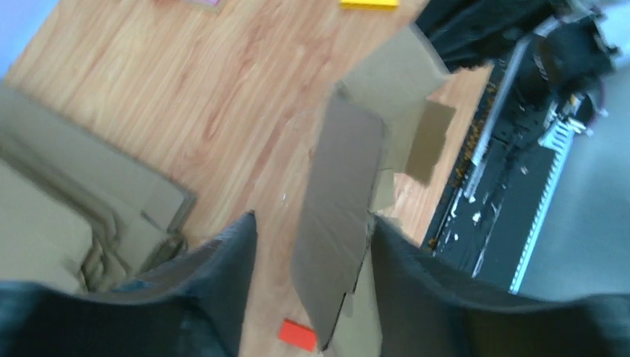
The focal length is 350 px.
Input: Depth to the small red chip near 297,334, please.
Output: about 18.4in
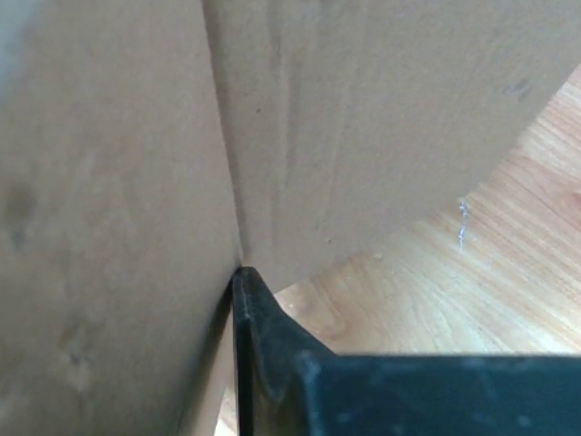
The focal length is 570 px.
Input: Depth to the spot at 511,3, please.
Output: about 4.8in
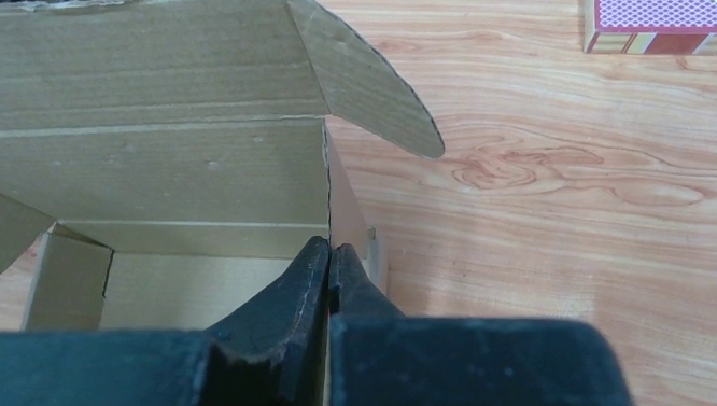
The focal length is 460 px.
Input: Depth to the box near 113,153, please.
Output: about 6.4in
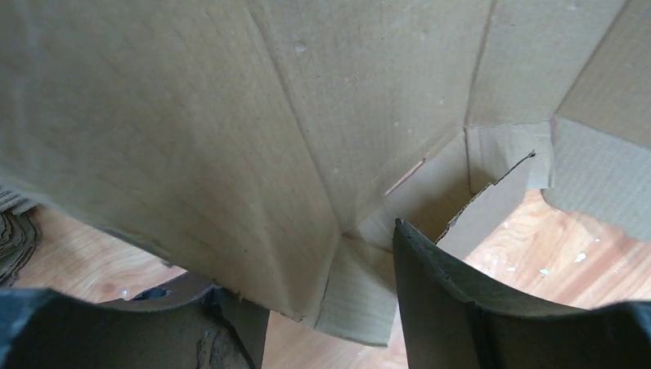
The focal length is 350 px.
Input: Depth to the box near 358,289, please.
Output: about 6.6in
